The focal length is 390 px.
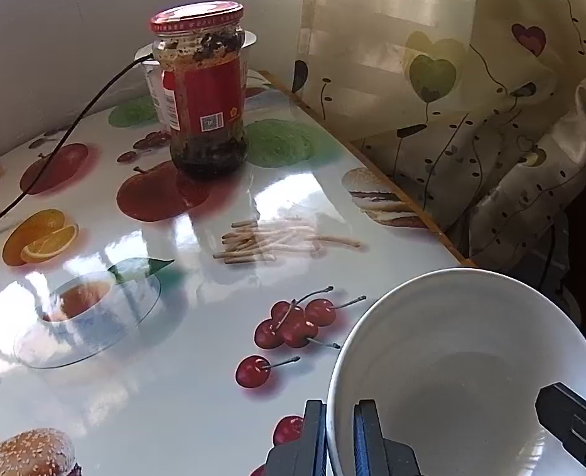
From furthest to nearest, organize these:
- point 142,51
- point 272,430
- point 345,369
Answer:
point 142,51 > point 272,430 > point 345,369

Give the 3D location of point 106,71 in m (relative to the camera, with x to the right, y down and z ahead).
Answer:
(-0.231, -0.216, 0.409)

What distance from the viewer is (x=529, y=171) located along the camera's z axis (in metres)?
0.374

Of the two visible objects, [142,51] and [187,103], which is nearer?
[187,103]

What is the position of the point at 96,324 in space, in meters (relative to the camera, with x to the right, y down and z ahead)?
(-0.123, 0.047, 0.213)

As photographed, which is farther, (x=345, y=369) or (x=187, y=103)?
(x=187, y=103)

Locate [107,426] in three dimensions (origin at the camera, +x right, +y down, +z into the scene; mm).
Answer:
(-101, 92, 167)

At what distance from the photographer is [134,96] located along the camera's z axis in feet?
1.467

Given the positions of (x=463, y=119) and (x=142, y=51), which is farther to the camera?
(x=463, y=119)

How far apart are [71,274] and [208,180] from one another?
130mm

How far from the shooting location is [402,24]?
1.109 ft

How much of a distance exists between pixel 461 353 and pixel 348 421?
2.37 inches

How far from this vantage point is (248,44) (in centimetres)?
32.3

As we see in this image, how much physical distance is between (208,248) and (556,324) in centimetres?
20.9

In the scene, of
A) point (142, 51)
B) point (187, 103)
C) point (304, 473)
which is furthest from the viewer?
point (142, 51)

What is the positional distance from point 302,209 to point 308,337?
0.347 feet

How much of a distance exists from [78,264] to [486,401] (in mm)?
268

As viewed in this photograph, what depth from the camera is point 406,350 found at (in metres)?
0.138

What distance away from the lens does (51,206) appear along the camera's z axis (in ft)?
0.985

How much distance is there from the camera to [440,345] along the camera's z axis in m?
0.142

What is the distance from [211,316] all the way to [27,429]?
0.436 ft

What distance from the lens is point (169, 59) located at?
241mm

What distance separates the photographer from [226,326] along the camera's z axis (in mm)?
211
